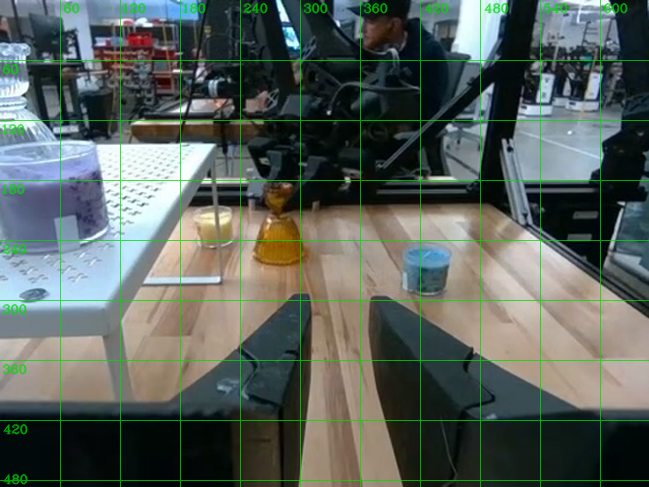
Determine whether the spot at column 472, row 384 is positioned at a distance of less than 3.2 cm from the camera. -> no
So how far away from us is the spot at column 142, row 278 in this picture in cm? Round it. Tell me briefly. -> Depth: 20 cm.
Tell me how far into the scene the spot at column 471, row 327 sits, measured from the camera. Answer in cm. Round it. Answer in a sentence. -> Its depth is about 44 cm.
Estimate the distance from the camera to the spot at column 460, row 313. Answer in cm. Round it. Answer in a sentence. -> It's 46 cm away.
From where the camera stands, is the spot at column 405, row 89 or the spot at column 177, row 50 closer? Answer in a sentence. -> That would be the spot at column 405, row 89.
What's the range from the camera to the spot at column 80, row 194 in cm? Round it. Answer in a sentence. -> The camera is 20 cm from the spot at column 80, row 194.
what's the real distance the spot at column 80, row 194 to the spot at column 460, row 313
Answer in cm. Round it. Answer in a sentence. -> My estimate is 38 cm.
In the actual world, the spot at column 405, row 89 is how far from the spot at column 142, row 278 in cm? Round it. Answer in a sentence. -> I get 43 cm.
